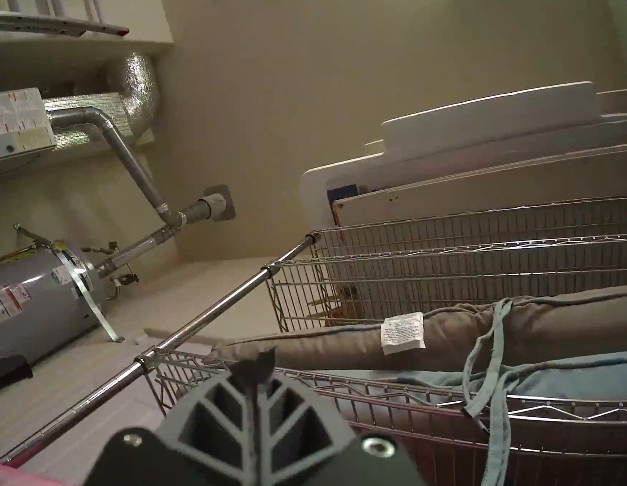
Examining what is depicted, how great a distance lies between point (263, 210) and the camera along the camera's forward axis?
2.66m

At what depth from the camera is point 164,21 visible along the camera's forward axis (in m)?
2.44

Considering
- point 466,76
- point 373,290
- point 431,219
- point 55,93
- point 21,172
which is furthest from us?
point 55,93

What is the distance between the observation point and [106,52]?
217.7cm

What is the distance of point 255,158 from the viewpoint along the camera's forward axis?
2541mm

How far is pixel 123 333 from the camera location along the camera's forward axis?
1.94 meters

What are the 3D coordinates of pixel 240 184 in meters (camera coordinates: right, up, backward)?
(-0.546, 0.461, -2.676)

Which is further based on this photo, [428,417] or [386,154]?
[386,154]

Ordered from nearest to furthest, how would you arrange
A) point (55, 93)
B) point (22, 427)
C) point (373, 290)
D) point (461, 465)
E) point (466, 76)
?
1. point (461, 465)
2. point (373, 290)
3. point (22, 427)
4. point (466, 76)
5. point (55, 93)

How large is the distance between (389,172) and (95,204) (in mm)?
2474

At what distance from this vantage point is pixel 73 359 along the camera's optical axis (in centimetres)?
171.4

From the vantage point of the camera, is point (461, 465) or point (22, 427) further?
point (22, 427)

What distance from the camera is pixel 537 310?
424 millimetres

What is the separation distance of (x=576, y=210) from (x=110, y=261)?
2.50 m

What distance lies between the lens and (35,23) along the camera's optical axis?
4.895 feet

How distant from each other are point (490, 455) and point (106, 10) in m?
2.82

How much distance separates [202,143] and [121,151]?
2.334 ft

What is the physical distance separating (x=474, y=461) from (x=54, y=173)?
9.526 ft

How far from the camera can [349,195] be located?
103.2cm

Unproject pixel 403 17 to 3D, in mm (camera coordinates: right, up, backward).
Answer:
(493, 1183, -1844)

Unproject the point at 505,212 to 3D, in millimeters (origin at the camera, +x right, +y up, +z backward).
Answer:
(424, 70, -795)

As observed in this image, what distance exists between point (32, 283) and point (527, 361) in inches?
87.22
